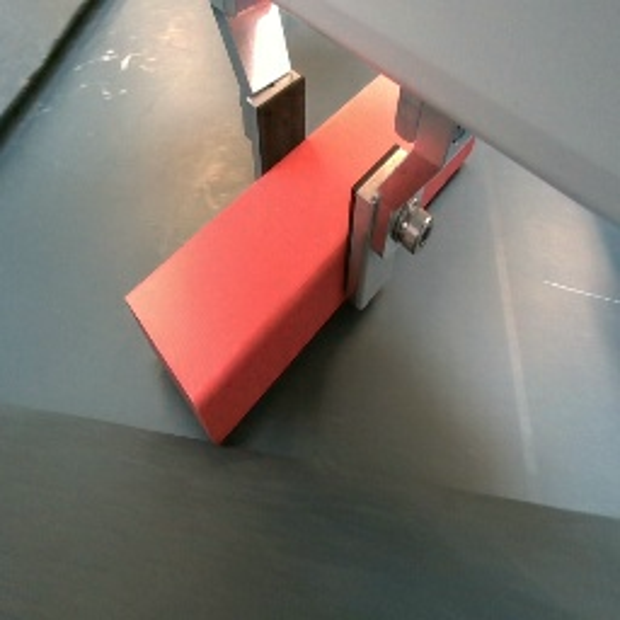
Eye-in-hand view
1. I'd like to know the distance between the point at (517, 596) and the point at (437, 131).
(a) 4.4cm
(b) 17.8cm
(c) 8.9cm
c
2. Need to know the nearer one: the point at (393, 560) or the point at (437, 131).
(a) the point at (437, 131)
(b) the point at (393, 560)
b
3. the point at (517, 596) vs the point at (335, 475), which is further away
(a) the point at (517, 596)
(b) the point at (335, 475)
b
